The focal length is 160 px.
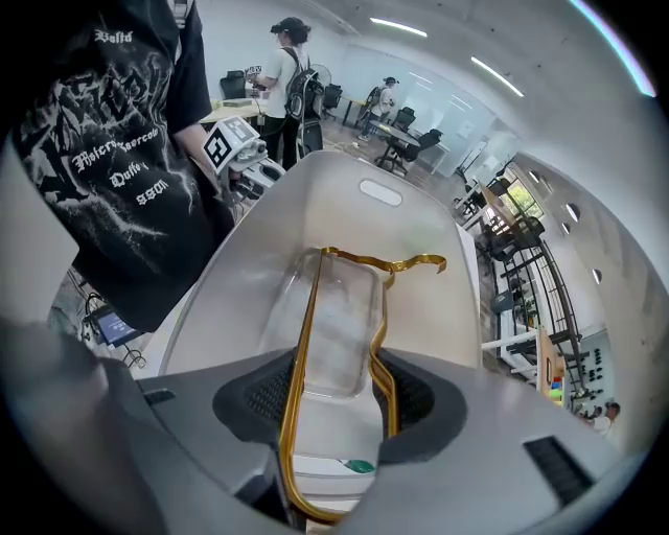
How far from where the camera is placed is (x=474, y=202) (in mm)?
2772

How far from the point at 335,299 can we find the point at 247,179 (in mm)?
310

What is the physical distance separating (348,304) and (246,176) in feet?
1.121

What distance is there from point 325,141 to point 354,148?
2.127ft

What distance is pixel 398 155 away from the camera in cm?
266.8

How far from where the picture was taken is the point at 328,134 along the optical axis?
3.092 meters

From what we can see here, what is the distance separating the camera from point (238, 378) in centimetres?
5.5

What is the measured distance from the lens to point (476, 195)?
2661 mm

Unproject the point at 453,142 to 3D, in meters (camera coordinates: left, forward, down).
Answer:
(-3.257, 3.142, -3.573)

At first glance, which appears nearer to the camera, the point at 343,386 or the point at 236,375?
the point at 236,375

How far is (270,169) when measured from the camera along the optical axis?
26.3 centimetres

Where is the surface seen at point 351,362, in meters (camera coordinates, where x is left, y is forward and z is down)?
(-0.031, 0.315, 0.202)

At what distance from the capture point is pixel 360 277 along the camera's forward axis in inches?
16.72

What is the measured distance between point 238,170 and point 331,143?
3598 mm

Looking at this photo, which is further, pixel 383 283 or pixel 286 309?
pixel 383 283

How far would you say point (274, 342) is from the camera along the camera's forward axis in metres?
0.290

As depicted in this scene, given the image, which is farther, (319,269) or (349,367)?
(319,269)
